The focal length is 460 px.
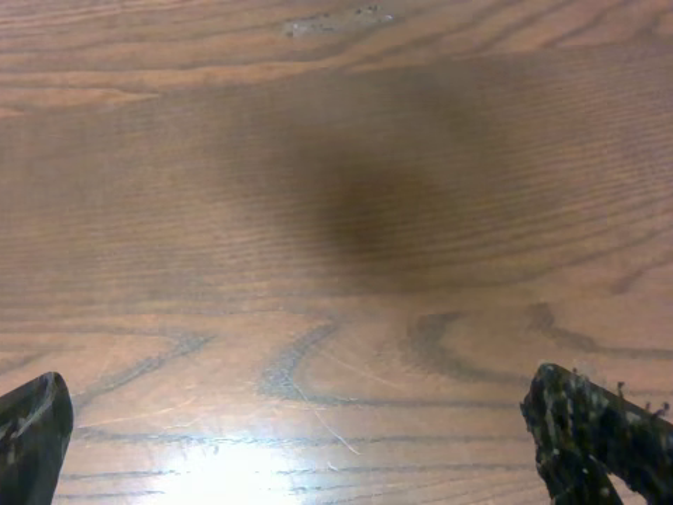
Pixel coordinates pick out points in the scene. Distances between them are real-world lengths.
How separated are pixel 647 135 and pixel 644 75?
0.047 metres

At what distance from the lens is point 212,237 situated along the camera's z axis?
30.6 cm

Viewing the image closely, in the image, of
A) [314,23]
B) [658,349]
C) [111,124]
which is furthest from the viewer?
[314,23]

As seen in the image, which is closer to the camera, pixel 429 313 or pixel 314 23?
pixel 429 313

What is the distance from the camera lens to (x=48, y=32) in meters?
0.336

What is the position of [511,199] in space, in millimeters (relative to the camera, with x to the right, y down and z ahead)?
(116, -35, 319)

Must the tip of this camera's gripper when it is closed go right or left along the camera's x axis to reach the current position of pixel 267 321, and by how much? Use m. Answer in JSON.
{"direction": "left", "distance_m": 0.036}

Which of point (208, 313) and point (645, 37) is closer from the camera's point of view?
point (208, 313)

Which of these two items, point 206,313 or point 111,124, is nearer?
point 206,313

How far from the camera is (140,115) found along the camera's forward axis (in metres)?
0.323

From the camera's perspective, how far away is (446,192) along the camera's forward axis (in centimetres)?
31.9

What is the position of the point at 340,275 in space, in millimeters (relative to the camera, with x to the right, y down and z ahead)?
(1, 15, 304)

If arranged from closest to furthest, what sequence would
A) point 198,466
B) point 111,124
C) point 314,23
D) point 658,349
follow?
point 198,466 → point 658,349 → point 111,124 → point 314,23

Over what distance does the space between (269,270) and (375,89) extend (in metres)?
0.152

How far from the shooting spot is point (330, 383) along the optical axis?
0.288 m

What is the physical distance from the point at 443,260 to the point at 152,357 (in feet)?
0.662

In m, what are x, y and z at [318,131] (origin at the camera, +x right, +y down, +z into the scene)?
(-0.013, -0.087, 0.325)

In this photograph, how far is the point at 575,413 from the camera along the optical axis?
0.276 ft

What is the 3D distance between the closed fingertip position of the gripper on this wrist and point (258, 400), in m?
0.203

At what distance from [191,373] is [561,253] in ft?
0.830

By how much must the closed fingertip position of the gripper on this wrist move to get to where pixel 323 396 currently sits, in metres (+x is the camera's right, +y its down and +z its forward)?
(0.001, 0.056, 0.192)

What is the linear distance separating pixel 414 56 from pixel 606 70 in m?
0.135

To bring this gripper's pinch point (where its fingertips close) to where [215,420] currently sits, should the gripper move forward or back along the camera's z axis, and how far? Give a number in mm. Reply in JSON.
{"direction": "forward", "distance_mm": 186}

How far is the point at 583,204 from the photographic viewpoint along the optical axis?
12.61 inches

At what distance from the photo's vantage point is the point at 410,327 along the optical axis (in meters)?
0.298

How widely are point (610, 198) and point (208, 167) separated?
10.79 inches

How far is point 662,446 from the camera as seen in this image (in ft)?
0.219
